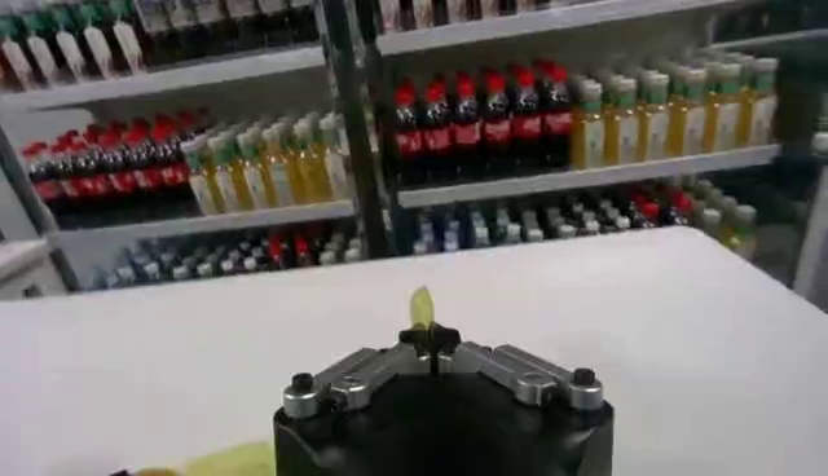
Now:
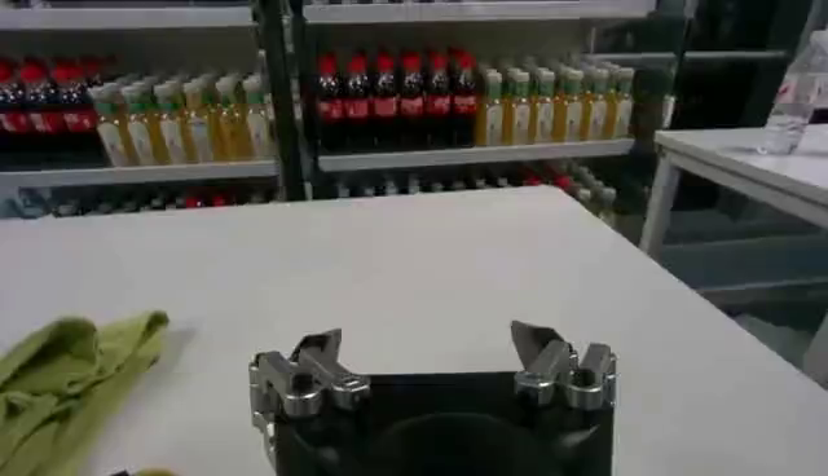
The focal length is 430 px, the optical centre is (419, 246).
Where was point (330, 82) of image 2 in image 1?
[408, 113]
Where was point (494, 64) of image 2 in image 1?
[590, 72]
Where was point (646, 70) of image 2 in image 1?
[795, 57]
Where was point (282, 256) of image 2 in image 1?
[351, 340]
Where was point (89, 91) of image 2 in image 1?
[182, 145]
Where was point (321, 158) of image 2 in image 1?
[401, 193]
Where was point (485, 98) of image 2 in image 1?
[582, 114]
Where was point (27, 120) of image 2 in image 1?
[132, 178]
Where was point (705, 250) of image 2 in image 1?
out of view
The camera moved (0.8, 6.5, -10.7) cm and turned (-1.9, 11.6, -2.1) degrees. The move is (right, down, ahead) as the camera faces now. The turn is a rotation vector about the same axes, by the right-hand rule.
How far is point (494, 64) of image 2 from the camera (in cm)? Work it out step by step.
Match in image 1: (590, 72)
Lens distortion: small
Without the rotation = (590, 72) rotated by (1.9, -11.6, 2.1) degrees = (503, 70)
Parallax in x = 503 − 494 = 9 px, too small to triangulate
Depth ≈ 132.1 cm
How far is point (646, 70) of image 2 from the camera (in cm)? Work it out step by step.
Match in image 1: (795, 57)
Lens distortion: small
Without the rotation = (795, 57) rotated by (1.9, -11.6, 2.1) degrees = (672, 78)
Parallax in x = 672 − 646 = 26 px
Pixels from centre = 672 − 419 = 253 px
Depth = (focal length × move right − pixels from centre × move ahead) ÷ parallax = (430 × 0.8 − 253 × (-10.7)) ÷ 26 = (344 − (-2707.1)) ÷ 26 = 3051.1 ÷ 26 = 117.3 cm
